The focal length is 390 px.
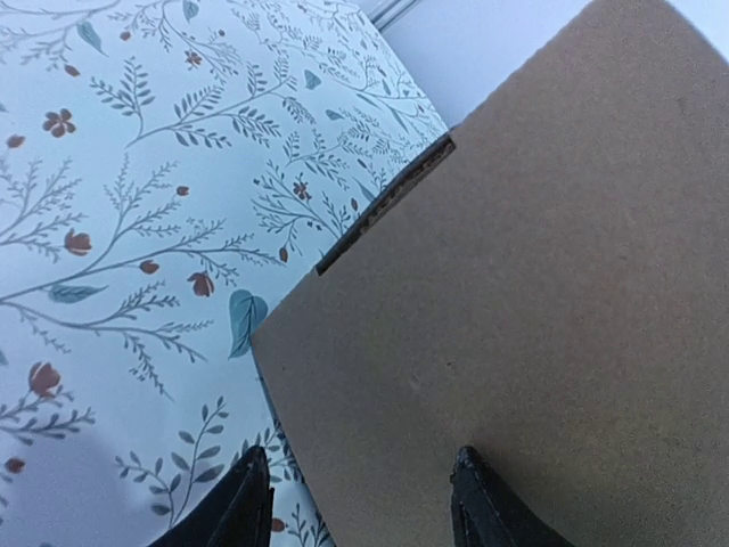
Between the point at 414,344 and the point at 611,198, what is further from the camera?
the point at 414,344

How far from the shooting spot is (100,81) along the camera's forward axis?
15.0 centimetres

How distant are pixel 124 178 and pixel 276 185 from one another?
3.54 inches

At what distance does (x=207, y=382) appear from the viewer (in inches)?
5.50

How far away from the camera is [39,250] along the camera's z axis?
10.8cm

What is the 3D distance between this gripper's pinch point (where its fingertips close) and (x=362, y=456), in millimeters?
25

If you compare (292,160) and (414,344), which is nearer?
(414,344)

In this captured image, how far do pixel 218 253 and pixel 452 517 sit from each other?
0.466 ft

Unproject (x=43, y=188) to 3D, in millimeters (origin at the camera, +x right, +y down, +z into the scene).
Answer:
(-125, -31, 115)

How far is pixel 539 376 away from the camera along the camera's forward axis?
0.242 feet

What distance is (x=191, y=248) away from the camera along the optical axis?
15.9 centimetres

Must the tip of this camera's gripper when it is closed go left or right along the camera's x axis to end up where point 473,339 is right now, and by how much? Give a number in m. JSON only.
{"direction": "right", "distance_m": 0.025}

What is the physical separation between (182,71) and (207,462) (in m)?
0.208

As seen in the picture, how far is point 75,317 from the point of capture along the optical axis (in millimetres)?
111

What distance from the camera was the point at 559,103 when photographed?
6.9cm

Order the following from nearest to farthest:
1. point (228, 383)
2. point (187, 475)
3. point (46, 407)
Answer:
point (46, 407)
point (187, 475)
point (228, 383)

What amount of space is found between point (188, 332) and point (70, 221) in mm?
66

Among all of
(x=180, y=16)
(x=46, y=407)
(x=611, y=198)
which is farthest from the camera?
(x=180, y=16)

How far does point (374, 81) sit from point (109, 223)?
35.0cm

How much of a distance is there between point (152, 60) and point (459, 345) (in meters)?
0.220

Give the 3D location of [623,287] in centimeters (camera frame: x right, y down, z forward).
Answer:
(4.9, 0.4, 6.1)

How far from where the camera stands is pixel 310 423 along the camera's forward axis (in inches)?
5.34

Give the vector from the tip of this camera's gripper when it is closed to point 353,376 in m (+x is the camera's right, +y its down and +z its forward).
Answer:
(-0.003, -0.019, 0.024)

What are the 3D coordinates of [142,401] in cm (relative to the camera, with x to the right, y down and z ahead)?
(-7.7, 4.8, 11.7)

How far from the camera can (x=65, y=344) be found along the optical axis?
0.342 feet

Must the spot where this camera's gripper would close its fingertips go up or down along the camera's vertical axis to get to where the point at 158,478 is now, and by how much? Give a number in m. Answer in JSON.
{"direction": "down", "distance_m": 0.020}

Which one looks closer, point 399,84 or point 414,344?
point 414,344
